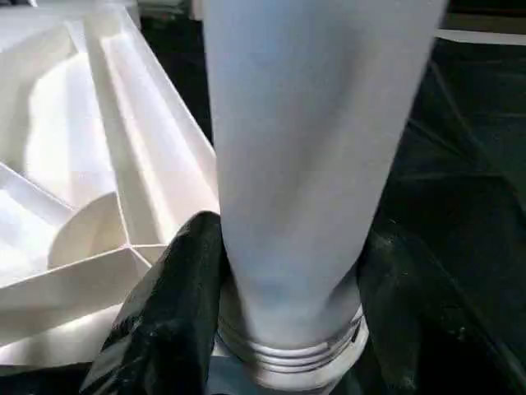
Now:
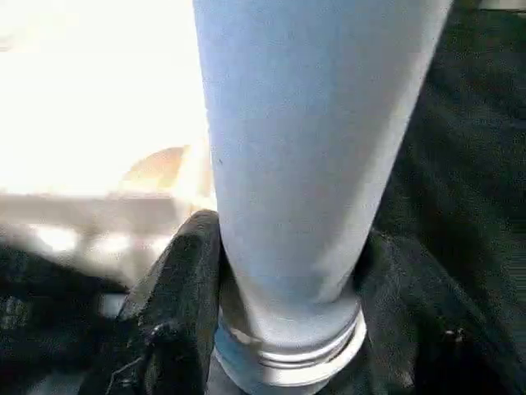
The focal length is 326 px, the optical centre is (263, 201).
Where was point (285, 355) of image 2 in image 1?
moved
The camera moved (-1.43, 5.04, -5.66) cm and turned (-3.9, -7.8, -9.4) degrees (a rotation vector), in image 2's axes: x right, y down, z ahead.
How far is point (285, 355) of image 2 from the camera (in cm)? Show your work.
Same point in image 1: it moved, so can't triangulate
Depth by eye ≈ 9.9 cm
